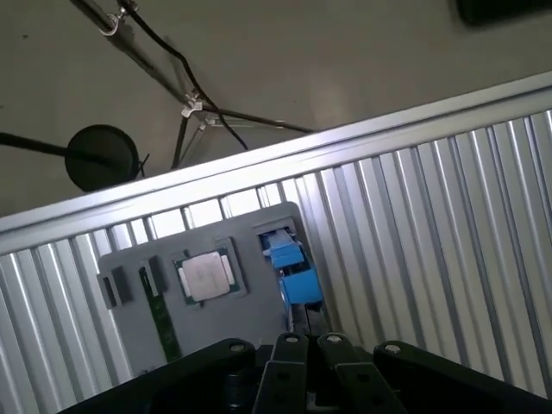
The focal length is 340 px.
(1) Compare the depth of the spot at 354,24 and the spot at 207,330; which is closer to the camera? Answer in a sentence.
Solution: The spot at 207,330 is nearer the lens.
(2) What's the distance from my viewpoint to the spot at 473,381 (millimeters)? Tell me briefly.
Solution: 95 millimetres.
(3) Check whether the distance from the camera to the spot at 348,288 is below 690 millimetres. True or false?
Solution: true
